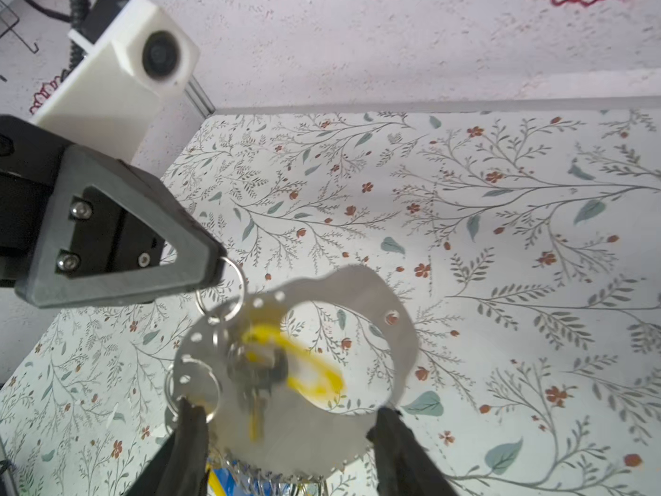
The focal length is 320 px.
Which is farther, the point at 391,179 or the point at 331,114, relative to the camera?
the point at 331,114

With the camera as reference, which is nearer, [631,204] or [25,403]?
[631,204]

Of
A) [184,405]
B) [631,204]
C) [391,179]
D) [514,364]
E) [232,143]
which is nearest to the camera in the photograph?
[184,405]

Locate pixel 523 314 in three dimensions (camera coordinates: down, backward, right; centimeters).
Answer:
(5.5, -30.3, 16.7)

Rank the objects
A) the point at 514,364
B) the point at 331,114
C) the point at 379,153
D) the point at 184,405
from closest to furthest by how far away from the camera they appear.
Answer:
the point at 184,405
the point at 514,364
the point at 379,153
the point at 331,114

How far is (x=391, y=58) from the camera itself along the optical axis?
1.609 ft

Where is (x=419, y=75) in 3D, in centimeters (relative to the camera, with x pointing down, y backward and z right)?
(-24.3, -49.4, 13.1)

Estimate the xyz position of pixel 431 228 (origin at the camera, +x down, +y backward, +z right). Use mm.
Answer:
(-22, -379, 112)

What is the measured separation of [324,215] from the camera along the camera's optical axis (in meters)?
0.446

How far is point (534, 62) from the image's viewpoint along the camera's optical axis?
0.420 m

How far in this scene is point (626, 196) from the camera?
0.326 meters

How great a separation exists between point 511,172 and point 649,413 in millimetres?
230

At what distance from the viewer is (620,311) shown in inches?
11.10

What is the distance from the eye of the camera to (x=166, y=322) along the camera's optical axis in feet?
1.476

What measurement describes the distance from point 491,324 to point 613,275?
0.101 metres

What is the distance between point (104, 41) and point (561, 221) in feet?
1.266

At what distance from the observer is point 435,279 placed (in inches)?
13.62

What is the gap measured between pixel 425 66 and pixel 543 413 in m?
0.426

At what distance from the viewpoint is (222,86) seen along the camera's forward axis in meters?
0.714

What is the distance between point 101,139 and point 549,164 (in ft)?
1.359

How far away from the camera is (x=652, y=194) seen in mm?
319

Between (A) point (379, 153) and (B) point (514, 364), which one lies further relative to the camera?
(A) point (379, 153)

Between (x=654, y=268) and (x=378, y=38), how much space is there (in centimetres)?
40.4
